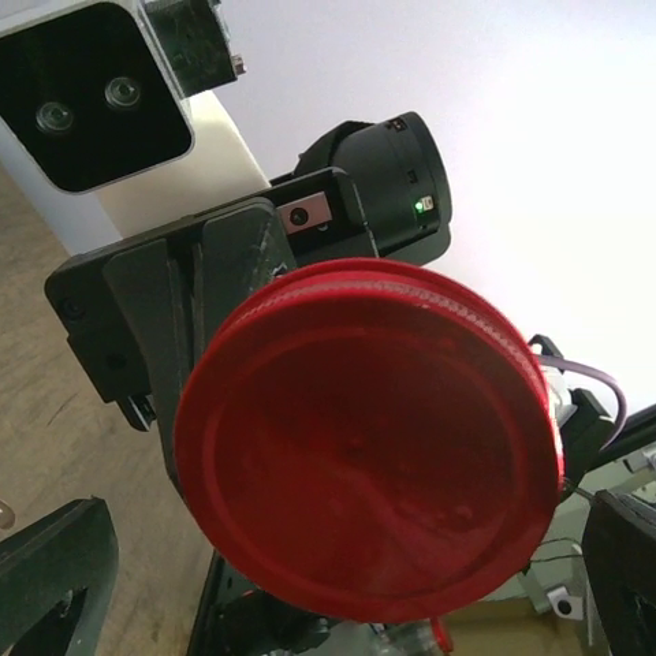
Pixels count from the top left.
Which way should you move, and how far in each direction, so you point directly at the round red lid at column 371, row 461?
0.3 centimeters to the right, then 1.6 centimeters up
